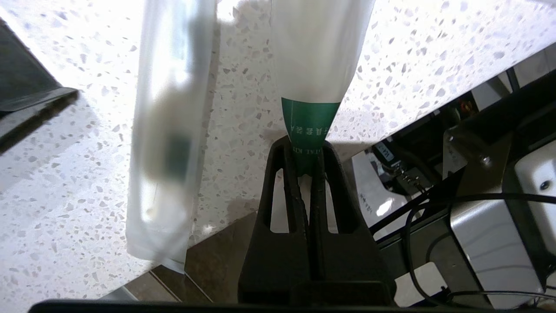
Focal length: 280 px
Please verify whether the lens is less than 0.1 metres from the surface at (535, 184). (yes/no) No
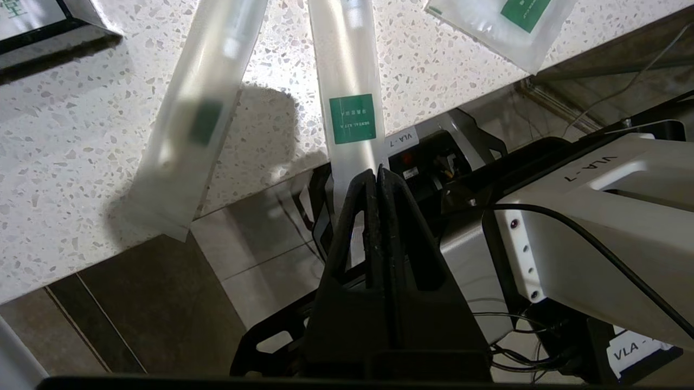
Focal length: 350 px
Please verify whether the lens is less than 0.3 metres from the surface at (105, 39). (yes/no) Yes
